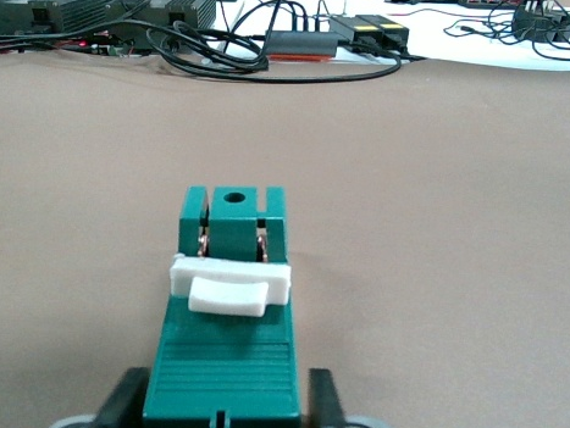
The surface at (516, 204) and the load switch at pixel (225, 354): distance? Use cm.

22.6 centimeters

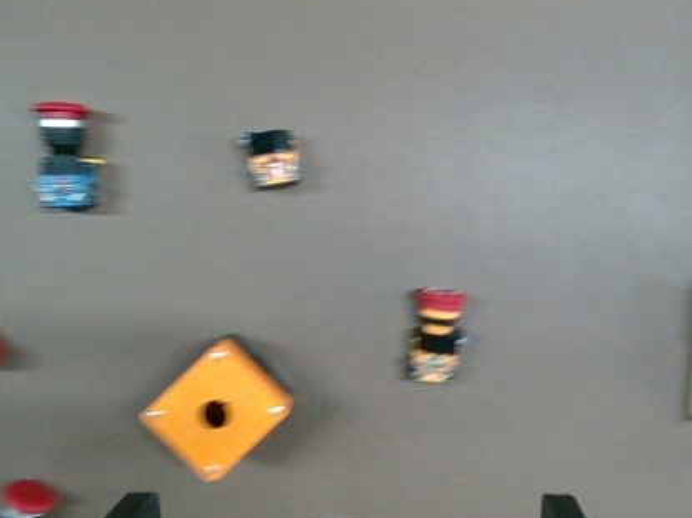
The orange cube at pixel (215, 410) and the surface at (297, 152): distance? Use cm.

21.1 centimeters

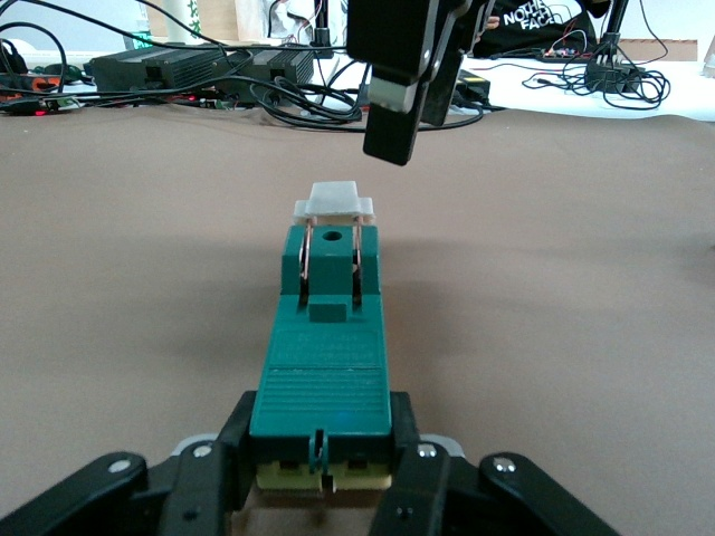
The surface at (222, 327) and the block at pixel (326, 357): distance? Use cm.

8.3 centimeters

